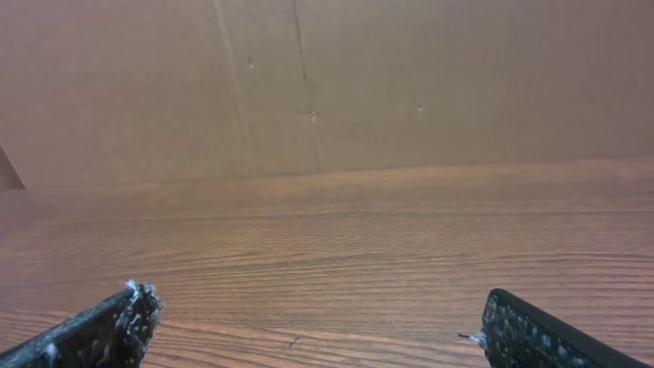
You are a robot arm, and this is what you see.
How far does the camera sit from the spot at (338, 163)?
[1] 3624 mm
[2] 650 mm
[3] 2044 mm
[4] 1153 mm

[2] 650 mm

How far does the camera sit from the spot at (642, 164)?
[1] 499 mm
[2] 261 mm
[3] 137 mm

[1] 499 mm

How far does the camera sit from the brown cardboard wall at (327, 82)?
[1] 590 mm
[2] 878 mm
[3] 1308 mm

[1] 590 mm

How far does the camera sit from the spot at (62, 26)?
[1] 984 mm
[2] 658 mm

[2] 658 mm

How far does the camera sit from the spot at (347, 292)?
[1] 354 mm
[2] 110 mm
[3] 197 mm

[1] 354 mm

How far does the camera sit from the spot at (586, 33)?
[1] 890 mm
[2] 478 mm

[2] 478 mm

